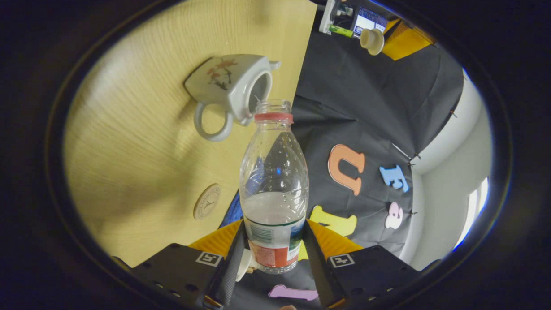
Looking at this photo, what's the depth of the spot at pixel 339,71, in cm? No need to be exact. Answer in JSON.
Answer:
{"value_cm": 75}
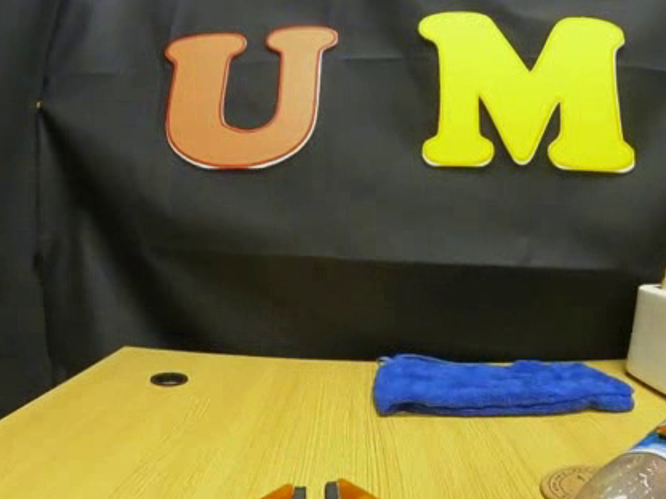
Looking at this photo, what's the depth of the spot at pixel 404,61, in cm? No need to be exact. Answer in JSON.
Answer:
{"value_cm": 78}
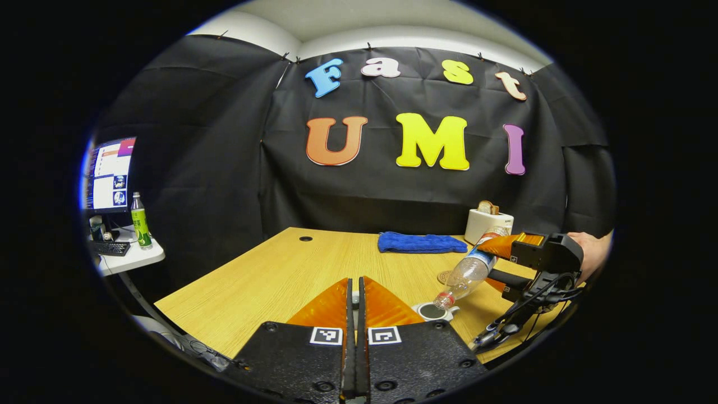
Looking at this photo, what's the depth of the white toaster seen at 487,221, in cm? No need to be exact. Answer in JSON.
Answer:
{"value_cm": 52}
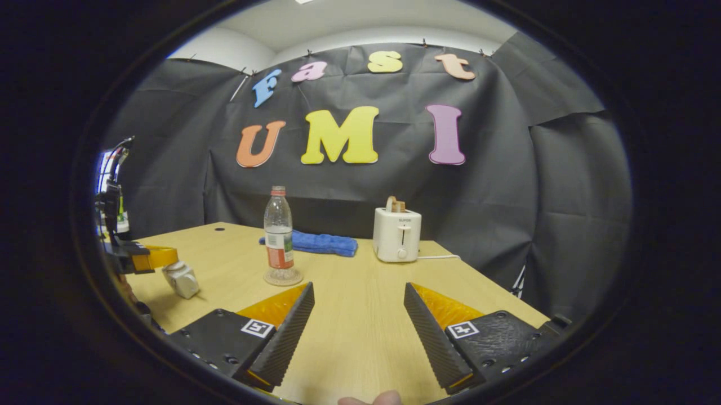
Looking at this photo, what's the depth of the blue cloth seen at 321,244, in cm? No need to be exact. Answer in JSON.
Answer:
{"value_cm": 58}
